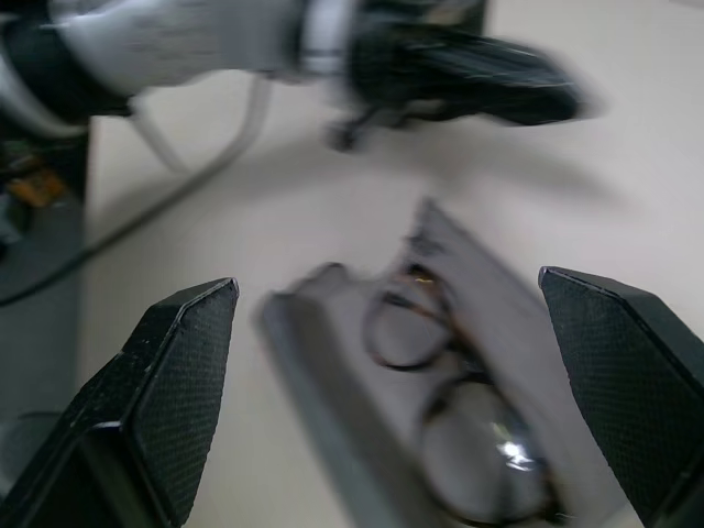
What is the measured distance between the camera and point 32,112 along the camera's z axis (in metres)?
0.238

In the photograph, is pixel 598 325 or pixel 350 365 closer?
pixel 598 325

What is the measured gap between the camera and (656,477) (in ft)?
0.211

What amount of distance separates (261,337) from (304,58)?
0.145 m

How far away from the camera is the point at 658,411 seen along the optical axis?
64mm

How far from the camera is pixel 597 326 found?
80 millimetres

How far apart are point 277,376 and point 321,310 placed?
4.3cm

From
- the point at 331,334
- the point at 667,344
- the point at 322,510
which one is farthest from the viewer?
the point at 331,334

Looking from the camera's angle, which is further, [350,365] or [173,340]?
[350,365]

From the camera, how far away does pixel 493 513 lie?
0.163 metres

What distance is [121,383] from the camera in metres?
0.060

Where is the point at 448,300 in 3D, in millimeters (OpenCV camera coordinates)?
(52, 20, 228)

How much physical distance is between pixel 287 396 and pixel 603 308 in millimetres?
158

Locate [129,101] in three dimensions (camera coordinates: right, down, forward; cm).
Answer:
(-13.2, -9.7, 26.1)

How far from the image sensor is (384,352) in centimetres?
21.5

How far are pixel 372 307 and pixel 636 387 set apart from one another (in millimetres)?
168

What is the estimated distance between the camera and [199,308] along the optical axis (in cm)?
7.9
